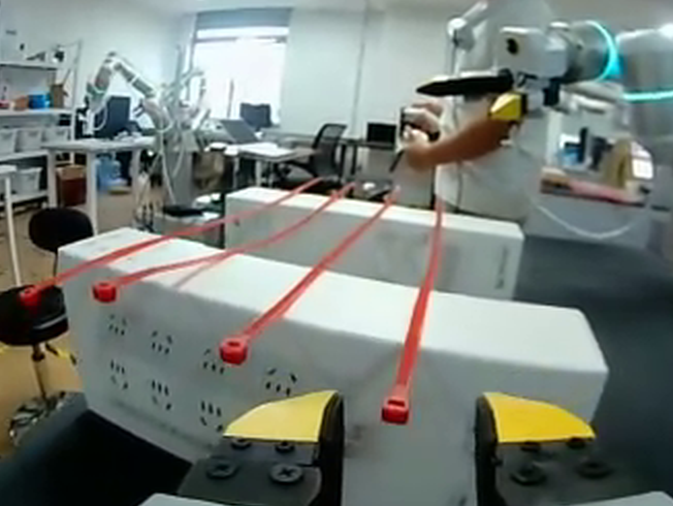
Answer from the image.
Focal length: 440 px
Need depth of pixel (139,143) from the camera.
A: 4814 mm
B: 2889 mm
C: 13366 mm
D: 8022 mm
B
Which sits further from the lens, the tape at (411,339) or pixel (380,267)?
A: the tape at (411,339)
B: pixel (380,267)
B
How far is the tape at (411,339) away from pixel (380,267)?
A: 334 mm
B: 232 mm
B
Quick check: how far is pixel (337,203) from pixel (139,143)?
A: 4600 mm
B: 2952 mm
B
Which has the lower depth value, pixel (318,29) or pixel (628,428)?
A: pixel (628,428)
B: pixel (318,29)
A
